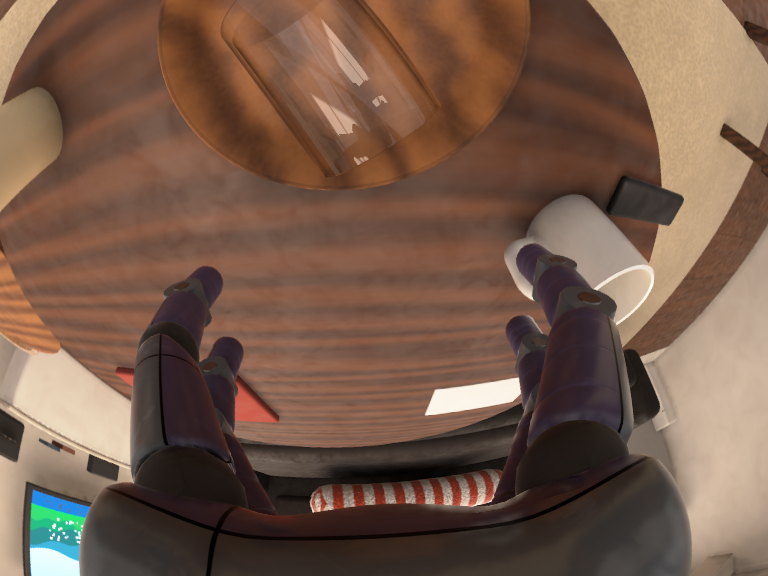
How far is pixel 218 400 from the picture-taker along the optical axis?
109mm

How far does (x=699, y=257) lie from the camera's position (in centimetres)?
102.3

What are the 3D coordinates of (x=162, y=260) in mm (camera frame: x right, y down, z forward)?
(-215, -27, 229)

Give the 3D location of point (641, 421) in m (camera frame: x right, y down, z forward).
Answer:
(1.265, 0.656, 0.949)

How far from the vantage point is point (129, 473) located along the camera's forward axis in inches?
76.23

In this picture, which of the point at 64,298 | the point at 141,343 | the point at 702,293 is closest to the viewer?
the point at 141,343

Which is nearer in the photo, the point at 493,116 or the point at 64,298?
the point at 493,116

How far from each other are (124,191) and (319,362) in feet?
1.031

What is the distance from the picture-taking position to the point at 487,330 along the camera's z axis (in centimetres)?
36.4

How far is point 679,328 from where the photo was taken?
1777mm

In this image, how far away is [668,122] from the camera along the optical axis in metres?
0.500

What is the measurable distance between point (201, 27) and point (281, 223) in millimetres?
156

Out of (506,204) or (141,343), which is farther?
(506,204)

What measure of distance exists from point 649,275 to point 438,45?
8.62 inches

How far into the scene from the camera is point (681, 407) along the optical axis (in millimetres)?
1773

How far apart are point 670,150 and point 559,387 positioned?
1.160 meters

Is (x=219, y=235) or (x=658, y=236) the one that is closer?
(x=219, y=235)

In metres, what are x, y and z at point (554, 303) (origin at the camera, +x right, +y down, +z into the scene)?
(0.060, 0.005, 0.092)

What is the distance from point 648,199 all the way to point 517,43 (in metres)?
0.228

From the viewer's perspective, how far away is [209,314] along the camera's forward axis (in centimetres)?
12.0

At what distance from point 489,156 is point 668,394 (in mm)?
3755

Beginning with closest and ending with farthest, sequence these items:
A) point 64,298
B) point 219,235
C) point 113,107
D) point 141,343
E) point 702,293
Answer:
1. point 141,343
2. point 113,107
3. point 219,235
4. point 64,298
5. point 702,293

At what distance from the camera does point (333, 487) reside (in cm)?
92.1
